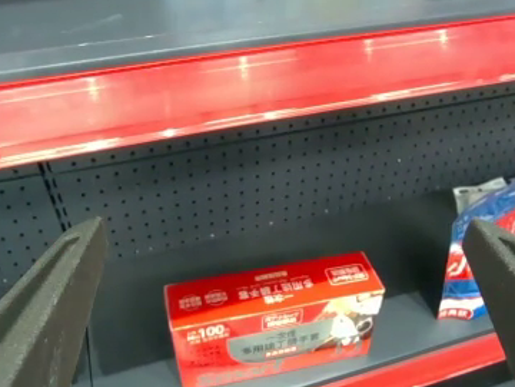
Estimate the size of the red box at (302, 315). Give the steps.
Physical span: about 23.5 cm
Edges: (172, 339), (379, 302)
Span in pixels = sqrt((379 - 172)^2 + (339 - 302)^2) = 210 px
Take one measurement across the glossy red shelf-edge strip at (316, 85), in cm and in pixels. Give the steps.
Physical span: about 4.0 cm
Edges: (311, 40), (320, 111)
Span in pixels = sqrt((320 - 311)^2 + (111 - 40)^2) = 72 px
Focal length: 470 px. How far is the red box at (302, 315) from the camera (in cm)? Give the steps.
Distance = focal length * physical span / span in pixels = 470 * 23.5 / 210 = 52.6 cm
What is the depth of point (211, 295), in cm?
51.6
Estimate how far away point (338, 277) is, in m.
0.53
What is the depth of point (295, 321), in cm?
51.9
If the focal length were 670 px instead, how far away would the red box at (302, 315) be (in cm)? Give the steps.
Distance = focal length * physical span / span in pixels = 670 * 23.5 / 210 = 75.0 cm
